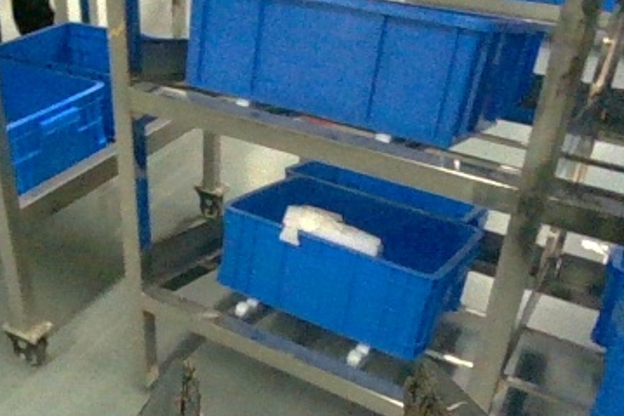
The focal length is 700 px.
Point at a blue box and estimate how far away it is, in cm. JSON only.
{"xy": [386, 301], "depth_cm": 119.6}
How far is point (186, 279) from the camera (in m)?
1.491
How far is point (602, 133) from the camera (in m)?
1.444
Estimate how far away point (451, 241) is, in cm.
141.0
